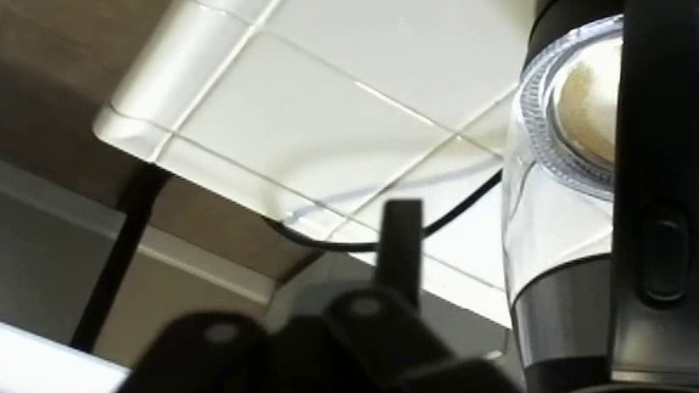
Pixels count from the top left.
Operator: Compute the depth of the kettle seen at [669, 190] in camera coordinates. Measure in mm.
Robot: Roughly 300 mm
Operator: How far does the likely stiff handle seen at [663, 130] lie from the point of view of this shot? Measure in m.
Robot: Roughly 0.307 m
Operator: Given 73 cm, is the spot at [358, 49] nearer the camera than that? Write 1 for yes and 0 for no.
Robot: 1
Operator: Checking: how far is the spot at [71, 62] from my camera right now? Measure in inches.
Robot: Roughly 86.6 in
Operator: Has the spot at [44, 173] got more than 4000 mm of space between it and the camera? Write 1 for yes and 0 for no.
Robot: 0
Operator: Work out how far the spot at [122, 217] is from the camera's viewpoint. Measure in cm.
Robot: Roughly 272.5 cm
